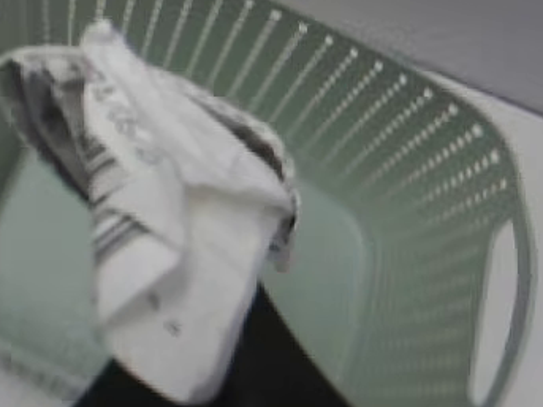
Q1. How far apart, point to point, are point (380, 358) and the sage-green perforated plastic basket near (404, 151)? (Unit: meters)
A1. 0.085 m

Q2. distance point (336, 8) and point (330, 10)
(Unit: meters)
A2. 0.003 m

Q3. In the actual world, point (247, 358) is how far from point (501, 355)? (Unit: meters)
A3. 0.279 m

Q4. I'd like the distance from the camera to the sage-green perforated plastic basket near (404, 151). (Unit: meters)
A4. 0.328 m

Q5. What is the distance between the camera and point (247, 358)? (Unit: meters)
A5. 0.091 m

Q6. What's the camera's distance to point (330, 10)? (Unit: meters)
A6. 0.406 m

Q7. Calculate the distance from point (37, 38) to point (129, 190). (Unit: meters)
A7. 0.233 m

